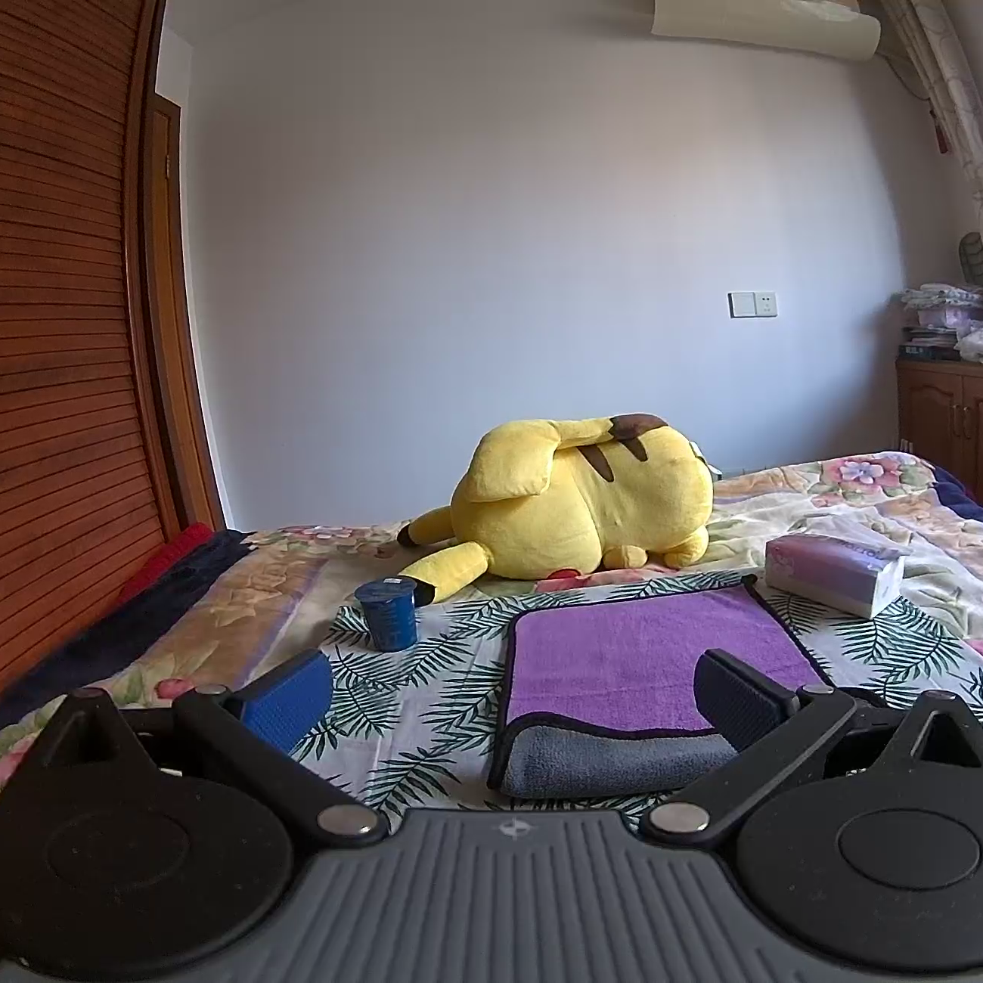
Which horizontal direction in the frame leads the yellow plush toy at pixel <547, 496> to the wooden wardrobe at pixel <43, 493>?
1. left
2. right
1.
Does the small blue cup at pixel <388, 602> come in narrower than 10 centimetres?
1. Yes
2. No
1.
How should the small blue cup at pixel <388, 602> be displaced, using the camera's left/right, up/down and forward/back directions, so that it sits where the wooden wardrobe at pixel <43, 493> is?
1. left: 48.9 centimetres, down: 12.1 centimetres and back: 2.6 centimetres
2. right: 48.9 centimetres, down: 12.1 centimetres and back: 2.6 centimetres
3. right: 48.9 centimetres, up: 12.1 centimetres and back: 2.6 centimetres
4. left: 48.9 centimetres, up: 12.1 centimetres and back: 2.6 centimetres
4.
